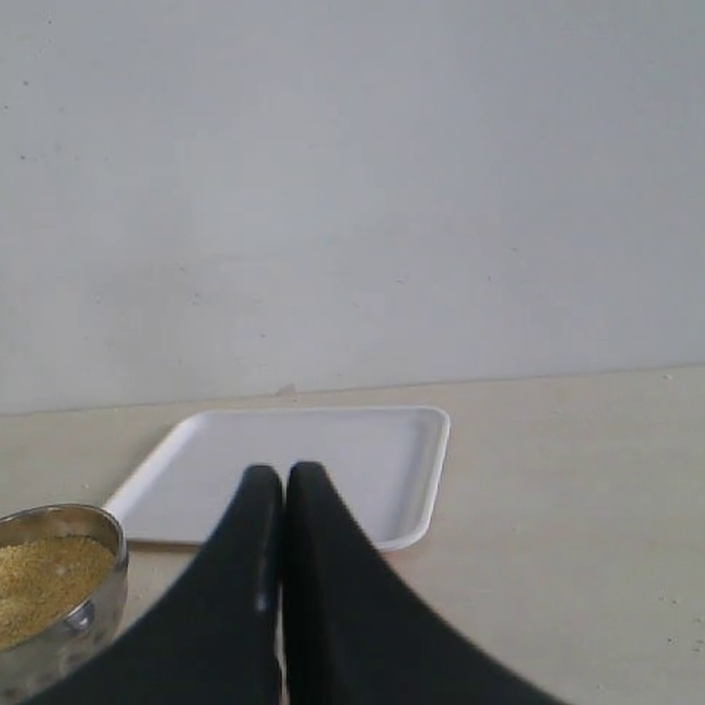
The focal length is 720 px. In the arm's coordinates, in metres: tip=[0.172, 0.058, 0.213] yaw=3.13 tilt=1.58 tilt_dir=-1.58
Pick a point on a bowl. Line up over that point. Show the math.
Bowl: pixel (8, 676)
Spot straight below the gripper: below the picture
Error right in the picture ≈ -0.185 m
Error up in the picture ≈ 0.189 m
Picture right, in the arm's axes = (cos(yaw), sin(yaw)) = (cos(3.13), sin(3.13)) = (-1.000, 0.012)
Picture up, in the arm's axes = (-sin(yaw), cos(yaw)) = (-0.012, -1.000)
Move = error right * picture right + error up * picture up = -0.185 * (-1.000, 0.012) + 0.189 * (-0.012, -1.000) = (0.183, -0.191) m
Goal = tip + move = (0.172, 0.058) + (0.183, -0.191) = (0.355, -0.133) m
Distance to move = sqrt(0.183^2 + (-0.191)^2) = 0.265 m
Already lined up (within 0.02 m)? 0.265 >= 0.02, so no
